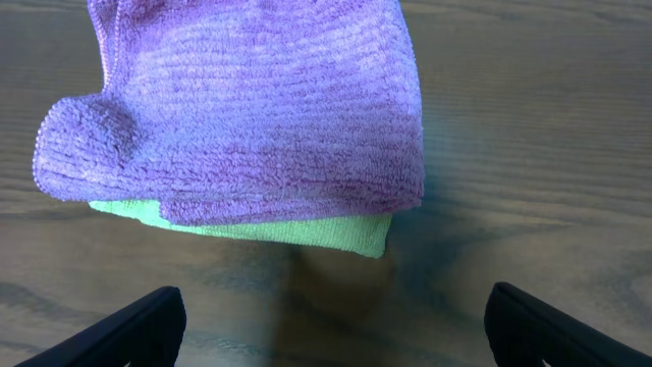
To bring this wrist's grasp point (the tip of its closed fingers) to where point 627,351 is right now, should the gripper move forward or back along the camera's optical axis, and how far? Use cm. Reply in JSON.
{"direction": "back", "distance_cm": 3.7}

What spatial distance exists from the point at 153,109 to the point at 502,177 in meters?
0.21

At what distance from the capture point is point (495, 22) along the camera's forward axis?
276 millimetres

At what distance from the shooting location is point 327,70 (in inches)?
6.71

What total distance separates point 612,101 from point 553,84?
0.04m

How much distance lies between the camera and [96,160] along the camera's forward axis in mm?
122

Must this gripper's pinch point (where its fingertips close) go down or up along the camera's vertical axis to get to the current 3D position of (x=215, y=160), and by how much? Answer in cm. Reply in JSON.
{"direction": "up", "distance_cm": 4.3}

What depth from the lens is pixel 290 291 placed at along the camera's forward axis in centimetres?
18.5

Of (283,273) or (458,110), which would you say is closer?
(283,273)

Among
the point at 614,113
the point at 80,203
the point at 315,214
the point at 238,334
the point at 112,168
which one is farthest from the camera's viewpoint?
the point at 614,113

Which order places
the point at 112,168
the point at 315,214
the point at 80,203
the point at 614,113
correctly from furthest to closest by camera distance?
the point at 614,113 → the point at 80,203 → the point at 315,214 → the point at 112,168

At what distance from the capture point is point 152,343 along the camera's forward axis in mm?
81

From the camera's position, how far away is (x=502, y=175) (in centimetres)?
21.3

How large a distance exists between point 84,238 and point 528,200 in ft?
0.91

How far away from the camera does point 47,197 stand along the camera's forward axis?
214mm

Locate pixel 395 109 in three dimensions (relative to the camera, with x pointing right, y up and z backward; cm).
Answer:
(3.2, 3.6, -15.7)

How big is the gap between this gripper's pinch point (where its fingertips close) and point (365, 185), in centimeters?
6.1

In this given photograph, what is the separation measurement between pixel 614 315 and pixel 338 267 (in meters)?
0.15

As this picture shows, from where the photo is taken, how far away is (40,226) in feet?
0.67

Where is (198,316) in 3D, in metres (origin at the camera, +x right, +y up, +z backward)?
(-0.071, -0.073, -0.181)

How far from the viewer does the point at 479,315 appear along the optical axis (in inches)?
6.99

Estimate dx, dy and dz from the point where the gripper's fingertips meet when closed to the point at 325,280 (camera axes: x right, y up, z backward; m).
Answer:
(-0.001, -0.021, -0.092)

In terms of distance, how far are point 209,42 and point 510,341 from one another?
0.607 feet

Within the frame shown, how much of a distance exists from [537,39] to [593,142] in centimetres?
10.0

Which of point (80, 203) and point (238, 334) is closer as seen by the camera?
point (238, 334)

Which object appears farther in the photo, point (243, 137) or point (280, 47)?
point (280, 47)

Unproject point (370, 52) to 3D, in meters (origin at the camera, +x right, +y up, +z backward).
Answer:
(0.022, 0.068, -0.171)
